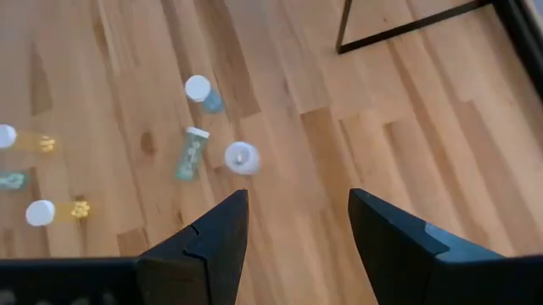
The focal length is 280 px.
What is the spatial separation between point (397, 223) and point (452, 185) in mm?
300

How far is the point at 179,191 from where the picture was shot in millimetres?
343

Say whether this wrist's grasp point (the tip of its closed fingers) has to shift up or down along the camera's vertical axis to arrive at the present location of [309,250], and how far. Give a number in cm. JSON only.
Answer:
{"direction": "down", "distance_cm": 9.7}

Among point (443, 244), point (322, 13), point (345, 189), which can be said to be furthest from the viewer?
point (322, 13)

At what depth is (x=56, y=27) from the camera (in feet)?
1.278

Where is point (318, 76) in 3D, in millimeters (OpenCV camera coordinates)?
(52, -97, 349)

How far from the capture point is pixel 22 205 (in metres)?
0.356

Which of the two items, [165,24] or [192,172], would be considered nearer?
[192,172]

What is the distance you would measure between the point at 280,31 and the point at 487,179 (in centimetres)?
31.1

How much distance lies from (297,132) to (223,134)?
0.093 metres

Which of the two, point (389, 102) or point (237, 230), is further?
point (389, 102)

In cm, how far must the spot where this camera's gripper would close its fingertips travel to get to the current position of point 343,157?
23.5

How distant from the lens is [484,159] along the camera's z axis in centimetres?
32.0

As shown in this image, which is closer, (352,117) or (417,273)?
(417,273)

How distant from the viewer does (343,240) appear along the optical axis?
0.322 metres

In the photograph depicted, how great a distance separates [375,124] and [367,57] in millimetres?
87

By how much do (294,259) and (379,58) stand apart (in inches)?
10.63

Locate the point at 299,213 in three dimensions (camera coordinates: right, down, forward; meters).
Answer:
(0.026, 0.072, 0.329)

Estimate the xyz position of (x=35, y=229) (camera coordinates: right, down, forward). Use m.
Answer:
(-0.312, 0.099, 0.350)

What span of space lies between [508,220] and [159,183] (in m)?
0.416

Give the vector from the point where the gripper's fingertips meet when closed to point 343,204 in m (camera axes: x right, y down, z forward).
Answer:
(0.068, 0.043, 0.217)

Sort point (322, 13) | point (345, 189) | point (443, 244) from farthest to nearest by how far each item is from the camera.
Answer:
point (322, 13), point (345, 189), point (443, 244)

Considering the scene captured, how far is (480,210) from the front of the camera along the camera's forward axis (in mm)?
314

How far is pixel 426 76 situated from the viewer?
0.338m

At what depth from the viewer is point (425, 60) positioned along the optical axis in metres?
0.341

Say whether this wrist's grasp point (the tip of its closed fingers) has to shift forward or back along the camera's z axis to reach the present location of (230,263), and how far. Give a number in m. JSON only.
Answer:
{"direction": "back", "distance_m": 0.033}

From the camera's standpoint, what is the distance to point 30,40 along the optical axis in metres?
0.390
